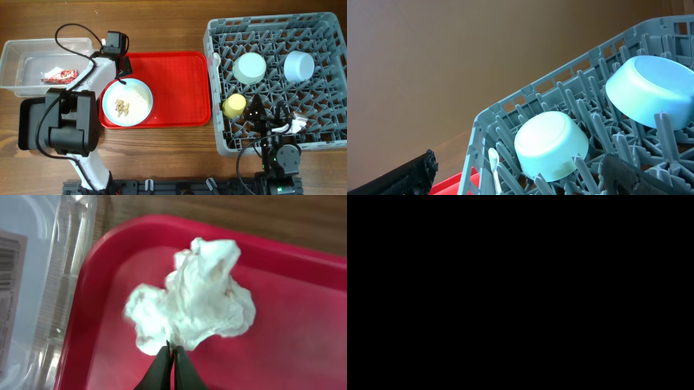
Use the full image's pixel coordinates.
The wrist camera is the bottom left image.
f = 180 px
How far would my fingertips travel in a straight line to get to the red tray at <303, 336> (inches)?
3.4 inches

